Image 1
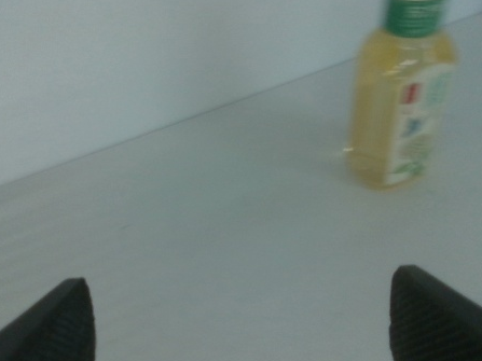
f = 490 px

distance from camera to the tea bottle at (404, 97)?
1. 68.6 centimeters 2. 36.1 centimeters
2
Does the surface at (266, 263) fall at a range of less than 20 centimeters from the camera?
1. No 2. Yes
1
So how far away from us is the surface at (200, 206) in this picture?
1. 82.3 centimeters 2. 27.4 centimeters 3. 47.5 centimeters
3
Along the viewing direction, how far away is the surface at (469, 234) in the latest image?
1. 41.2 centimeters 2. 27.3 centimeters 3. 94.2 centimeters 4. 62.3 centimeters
1
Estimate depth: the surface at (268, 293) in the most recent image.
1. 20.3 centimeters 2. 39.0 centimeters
2
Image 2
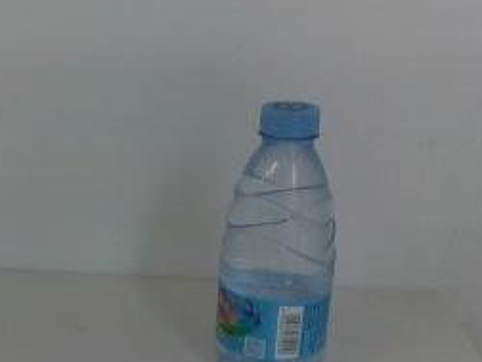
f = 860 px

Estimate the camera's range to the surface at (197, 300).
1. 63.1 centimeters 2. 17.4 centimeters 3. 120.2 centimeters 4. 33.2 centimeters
1
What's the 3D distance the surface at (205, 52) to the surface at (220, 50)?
1.0 centimeters
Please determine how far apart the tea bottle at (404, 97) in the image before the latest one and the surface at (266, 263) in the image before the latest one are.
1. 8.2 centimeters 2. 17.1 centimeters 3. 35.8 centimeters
2
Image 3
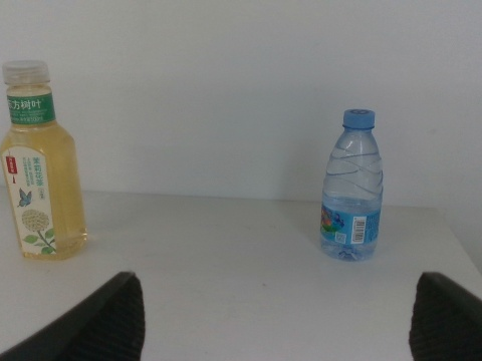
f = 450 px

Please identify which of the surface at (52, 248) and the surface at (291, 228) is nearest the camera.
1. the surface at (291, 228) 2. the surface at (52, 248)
2
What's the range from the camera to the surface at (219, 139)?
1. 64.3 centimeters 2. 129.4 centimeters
1
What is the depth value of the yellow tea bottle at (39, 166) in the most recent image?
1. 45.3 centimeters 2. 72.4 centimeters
1
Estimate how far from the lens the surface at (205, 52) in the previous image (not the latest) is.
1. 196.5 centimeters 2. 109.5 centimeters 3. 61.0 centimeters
3
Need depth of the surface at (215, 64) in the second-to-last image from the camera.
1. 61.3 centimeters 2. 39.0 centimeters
1
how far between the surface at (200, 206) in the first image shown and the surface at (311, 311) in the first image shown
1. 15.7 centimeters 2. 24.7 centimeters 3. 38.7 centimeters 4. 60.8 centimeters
1
